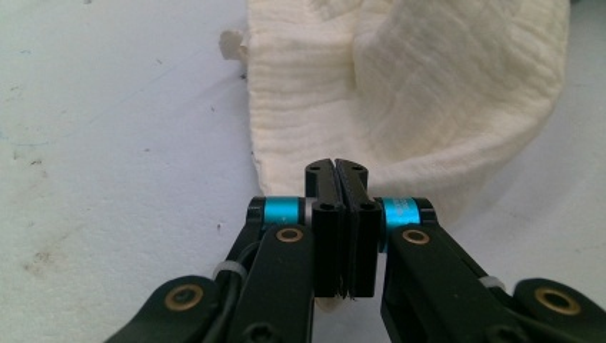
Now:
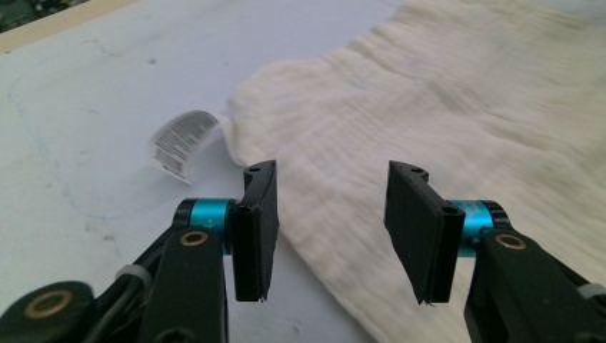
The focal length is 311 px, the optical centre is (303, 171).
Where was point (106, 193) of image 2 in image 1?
[36, 123]
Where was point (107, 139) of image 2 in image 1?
[40, 73]
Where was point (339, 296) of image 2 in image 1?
hidden
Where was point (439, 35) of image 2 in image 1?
out of view
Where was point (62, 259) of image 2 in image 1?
out of view
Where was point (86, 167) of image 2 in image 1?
[16, 101]
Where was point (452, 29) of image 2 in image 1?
out of view
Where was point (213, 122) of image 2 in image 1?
moved
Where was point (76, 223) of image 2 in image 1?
[3, 152]
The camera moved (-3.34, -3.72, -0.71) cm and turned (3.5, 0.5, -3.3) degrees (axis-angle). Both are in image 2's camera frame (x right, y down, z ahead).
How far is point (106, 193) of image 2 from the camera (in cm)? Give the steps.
Same point in image 1: (36, 123)
Lens distortion: small
Corrected for the turn = (36, 123) rotated by (-3.5, -0.5, 3.3) degrees = (36, 127)
Shift in x = 36 − 106 = -70 px
Pixels from centre = 36 − 303 = -267 px
Depth = (focal length × move right − pixels from centre × move ahead) ÷ shift = (311 × (-3.34) − (-267) × (-0.71)) ÷ (-70) = (-1038.74 − 189.57) ÷ (-70) = -1228.31 ÷ (-70) = 17.5 cm
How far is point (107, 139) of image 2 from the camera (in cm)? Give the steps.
Same point in image 1: (40, 73)
Lens distortion: small
Corrected for the turn = (40, 73) rotated by (-3.5, -0.5, 3.3) degrees = (46, 78)
Shift in x = 46 − 107 = -61 px
Pixels from centre = 46 − 303 = -257 px
Depth = (focal length × move right − pixels from centre × move ahead) ÷ shift = (311 × (-3.34) − (-257) × (-0.71)) ÷ (-61) = (-1038.74 − 182.47) ÷ (-61) = -1221.21 ÷ (-61) = 20.0 cm
